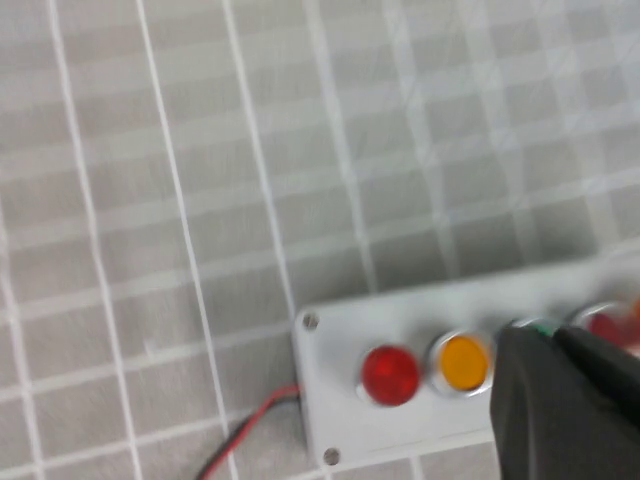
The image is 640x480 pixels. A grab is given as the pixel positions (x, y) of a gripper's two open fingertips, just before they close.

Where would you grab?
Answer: [[384, 430], [387, 324]]

